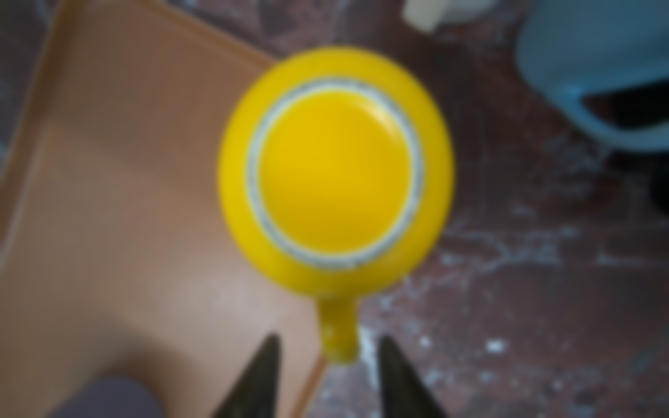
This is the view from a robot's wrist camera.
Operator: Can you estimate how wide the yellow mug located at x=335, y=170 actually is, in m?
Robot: 0.073
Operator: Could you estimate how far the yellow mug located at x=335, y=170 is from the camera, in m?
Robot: 0.068
